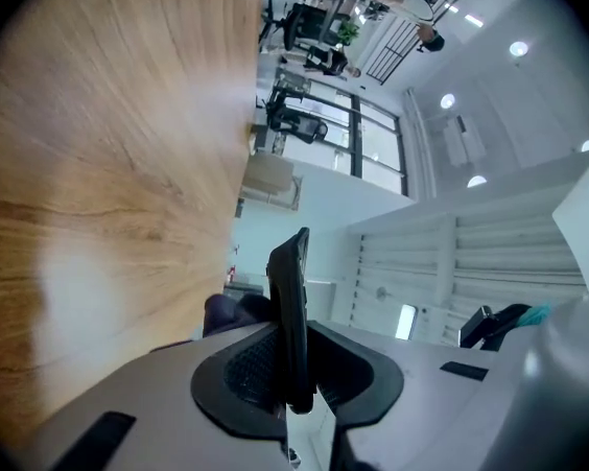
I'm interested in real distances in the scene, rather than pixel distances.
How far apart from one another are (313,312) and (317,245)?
1395 mm

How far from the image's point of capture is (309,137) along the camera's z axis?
2119mm

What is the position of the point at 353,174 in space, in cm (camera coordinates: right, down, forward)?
(150.0, -155.1, 379.4)

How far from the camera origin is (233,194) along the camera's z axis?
0.723m

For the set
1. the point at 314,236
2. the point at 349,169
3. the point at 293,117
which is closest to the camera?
the point at 293,117

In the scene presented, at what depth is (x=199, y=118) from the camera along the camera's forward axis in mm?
257

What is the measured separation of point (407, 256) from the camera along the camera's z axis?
6.658ft

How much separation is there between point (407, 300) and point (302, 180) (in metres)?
2.771

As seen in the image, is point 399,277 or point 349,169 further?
point 349,169

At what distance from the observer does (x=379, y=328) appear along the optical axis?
7.224 feet

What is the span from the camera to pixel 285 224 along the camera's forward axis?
2954mm

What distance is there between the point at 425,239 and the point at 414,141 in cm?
425.3

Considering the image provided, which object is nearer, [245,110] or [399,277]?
[245,110]

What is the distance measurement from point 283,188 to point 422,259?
2.500 m

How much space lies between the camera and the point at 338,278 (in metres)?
3.128

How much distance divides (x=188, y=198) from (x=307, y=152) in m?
3.852

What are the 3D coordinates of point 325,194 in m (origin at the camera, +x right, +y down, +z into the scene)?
(0.635, -0.843, 3.194)

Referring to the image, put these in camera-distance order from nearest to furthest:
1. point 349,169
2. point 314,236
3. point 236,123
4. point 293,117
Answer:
point 236,123
point 293,117
point 314,236
point 349,169

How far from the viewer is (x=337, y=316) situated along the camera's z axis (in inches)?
119.65

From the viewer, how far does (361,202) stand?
337.7 cm

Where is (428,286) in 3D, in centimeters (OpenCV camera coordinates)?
(168.8, 62.1, 158.6)

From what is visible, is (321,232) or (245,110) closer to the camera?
(245,110)

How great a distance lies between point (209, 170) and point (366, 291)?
124.49 inches
